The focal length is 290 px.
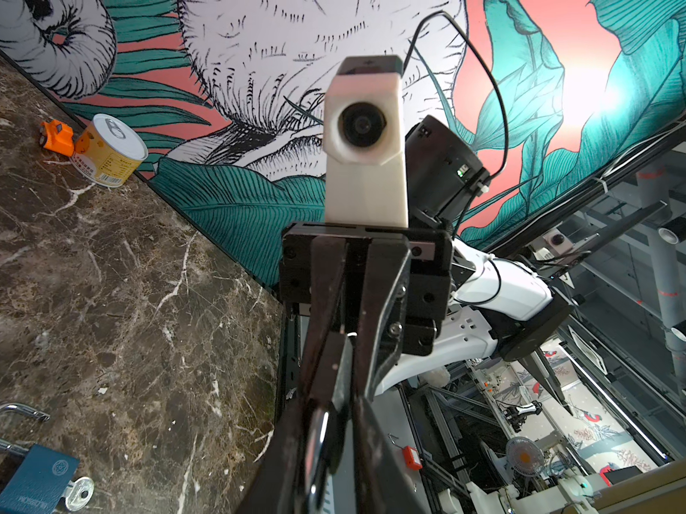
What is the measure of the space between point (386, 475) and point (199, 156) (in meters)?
0.613

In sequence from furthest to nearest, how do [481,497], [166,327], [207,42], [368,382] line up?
[481,497]
[207,42]
[166,327]
[368,382]

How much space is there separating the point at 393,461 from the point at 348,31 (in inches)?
22.92

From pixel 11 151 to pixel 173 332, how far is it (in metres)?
0.273

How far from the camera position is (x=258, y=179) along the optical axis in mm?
588

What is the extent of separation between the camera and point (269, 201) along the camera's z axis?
2.016ft

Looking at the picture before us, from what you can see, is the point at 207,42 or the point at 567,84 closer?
the point at 207,42

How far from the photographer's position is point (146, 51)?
458 millimetres

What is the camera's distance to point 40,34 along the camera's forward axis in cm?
42.6

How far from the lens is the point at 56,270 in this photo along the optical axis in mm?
288

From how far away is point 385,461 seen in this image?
0.068m

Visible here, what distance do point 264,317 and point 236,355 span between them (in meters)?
0.123

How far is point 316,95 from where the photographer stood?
1.729ft

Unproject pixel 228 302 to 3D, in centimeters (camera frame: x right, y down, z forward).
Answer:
(-20.2, 7.4, 49.7)

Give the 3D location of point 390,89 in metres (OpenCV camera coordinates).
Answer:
(0.019, -0.065, 0.119)

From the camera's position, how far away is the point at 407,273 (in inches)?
5.74

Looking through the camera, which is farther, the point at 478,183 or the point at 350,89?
the point at 478,183

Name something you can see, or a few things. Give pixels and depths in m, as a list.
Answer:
- curved silvery bar (321,438): 0.079 m
